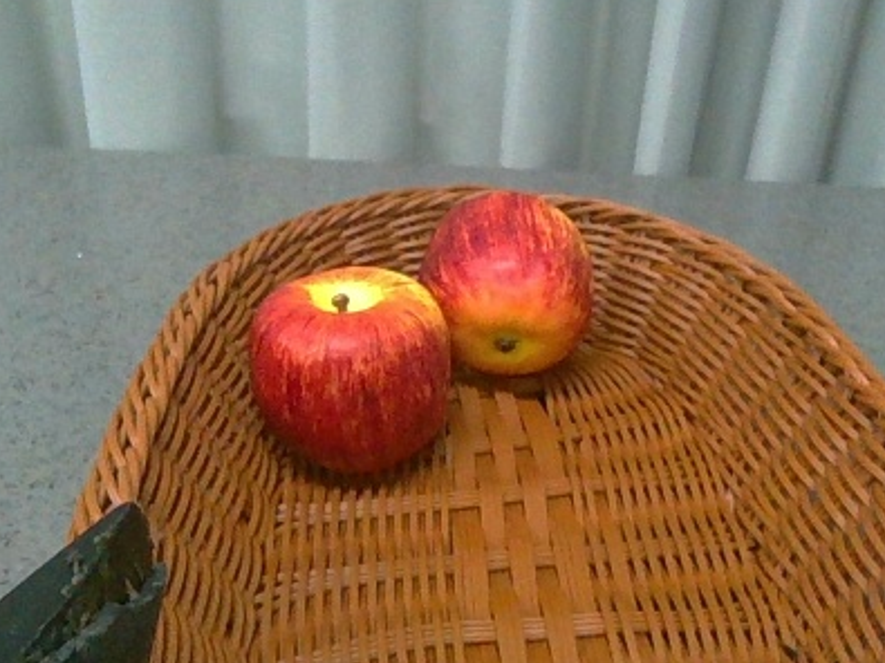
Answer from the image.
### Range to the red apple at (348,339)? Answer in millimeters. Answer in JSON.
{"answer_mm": 294}

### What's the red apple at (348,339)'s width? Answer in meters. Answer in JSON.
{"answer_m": 0.07}

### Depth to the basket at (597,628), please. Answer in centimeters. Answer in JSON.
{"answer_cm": 27}

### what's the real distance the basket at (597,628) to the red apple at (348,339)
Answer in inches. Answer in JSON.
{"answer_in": 5}

